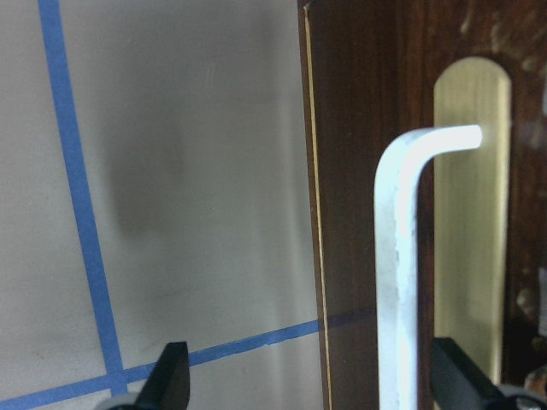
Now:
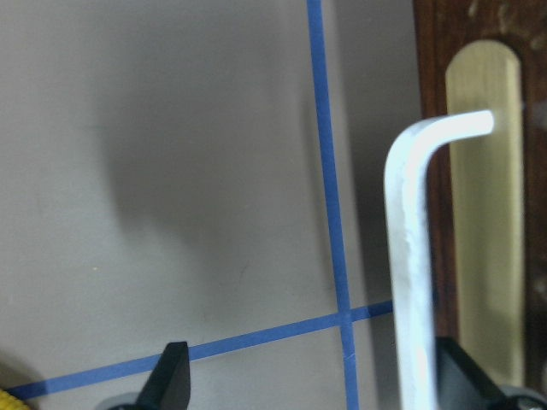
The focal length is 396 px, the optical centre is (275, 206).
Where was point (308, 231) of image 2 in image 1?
[64, 283]
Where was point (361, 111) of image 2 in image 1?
[129, 144]
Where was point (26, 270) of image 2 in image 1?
out of view
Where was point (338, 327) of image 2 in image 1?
[112, 389]
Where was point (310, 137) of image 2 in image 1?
[59, 174]
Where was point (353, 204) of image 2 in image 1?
[123, 251]
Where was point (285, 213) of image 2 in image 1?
[30, 263]
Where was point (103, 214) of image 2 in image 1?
out of view
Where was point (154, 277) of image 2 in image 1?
out of view
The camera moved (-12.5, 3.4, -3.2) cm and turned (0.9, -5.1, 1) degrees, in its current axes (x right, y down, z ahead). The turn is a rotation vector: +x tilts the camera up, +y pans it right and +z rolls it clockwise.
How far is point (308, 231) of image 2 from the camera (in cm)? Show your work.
Same point in image 1: (64, 283)
Lens distortion: small
Corrected for the turn = (64, 283) rotated by (-0.9, 5.1, -1) degrees = (108, 289)
Parallax in x = 108 - 308 = -200 px
Pixels from centre = 108 - 275 = -167 px
Depth = (focal length · move right - pixels from centre · move ahead) / parallax = (396 · (-12.5) - (-167) · (-3.2)) / (-200) = (-4950 - 534.4) / (-200) = -5484.4 / (-200) = 27.4 cm
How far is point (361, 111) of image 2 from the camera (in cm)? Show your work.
Same point in image 1: (129, 144)
Lens distortion: small
Corrected for the turn = (129, 144) rotated by (-0.9, 5.1, -1) degrees = (167, 154)
Parallax in x = 167 - 361 = -194 px
Pixels from centre = 167 - 275 = -108 px
Depth = (focal length · move right - pixels from centre · move ahead) / parallax = (396 · (-12.5) - (-108) · (-3.2)) / (-194) = (-4950 - 345.6) / (-194) = -5295.6 / (-194) = 27.3 cm
